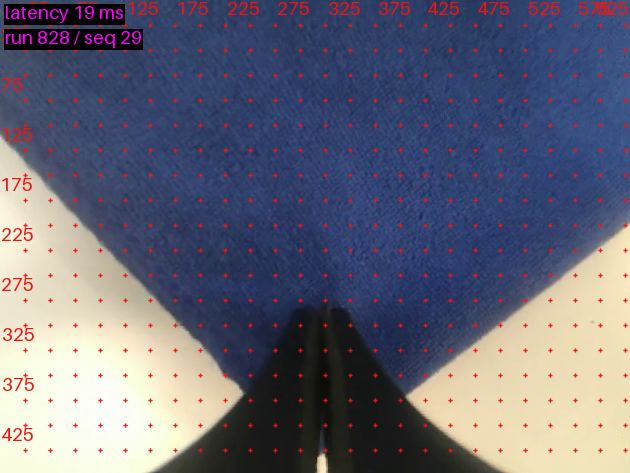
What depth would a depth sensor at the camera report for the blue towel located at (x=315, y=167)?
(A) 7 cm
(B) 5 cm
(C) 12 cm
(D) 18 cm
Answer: C
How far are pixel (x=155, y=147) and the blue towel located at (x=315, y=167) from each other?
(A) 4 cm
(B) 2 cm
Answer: A
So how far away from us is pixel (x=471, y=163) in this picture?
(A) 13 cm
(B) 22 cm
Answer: A
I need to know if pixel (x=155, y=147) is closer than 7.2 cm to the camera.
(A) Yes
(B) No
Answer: B
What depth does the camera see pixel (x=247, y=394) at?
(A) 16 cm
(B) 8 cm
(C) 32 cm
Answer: B
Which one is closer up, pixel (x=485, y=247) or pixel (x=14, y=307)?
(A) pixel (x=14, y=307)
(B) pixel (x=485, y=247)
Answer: A
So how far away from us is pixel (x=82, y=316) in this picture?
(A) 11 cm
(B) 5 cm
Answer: A
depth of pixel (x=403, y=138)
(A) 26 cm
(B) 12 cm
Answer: B
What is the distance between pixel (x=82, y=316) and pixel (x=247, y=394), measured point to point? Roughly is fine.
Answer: 6 cm
